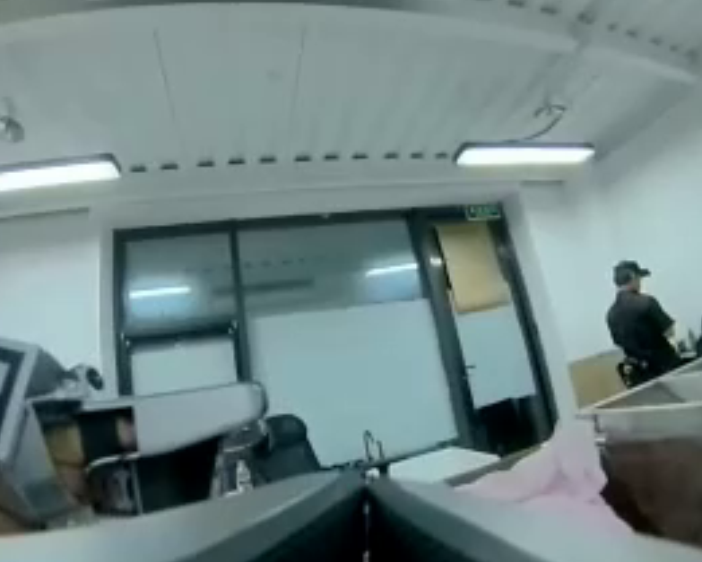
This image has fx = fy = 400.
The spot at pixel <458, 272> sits 3.6 metres from the camera.
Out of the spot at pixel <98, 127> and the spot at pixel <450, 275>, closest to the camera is the spot at pixel <98, 127>.
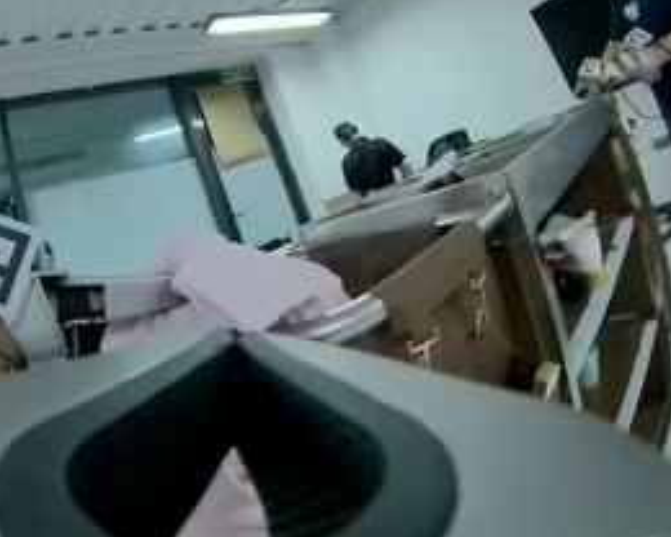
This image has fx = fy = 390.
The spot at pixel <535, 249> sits 0.5 metres from the camera.
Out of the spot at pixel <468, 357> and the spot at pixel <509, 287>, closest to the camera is the spot at pixel <468, 357>.
